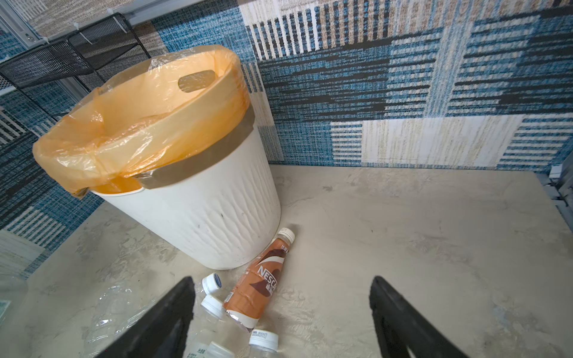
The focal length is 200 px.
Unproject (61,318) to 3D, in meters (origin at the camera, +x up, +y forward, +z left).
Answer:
(-0.278, 0.422, 0.466)

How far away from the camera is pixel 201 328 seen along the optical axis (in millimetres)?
339

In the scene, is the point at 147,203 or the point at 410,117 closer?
the point at 147,203

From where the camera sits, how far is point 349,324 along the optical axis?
293 millimetres

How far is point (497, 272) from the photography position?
29.1 centimetres

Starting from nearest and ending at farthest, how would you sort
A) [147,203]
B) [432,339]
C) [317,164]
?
[432,339] < [147,203] < [317,164]

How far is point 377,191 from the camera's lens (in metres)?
0.427

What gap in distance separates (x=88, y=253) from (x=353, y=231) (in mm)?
669

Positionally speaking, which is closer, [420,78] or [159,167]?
[159,167]

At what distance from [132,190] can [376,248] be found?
1.208ft

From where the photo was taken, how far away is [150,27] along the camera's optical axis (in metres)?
0.438

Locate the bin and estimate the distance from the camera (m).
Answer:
(198,222), 0.278 m

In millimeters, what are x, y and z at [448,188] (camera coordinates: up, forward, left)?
(-22, 394, -322)

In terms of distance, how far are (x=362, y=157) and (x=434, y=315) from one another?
1.018 feet

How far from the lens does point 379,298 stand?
0.087m

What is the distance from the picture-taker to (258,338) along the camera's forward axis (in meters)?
0.275

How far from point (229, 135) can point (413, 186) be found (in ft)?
1.254

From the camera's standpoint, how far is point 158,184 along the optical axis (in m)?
0.209
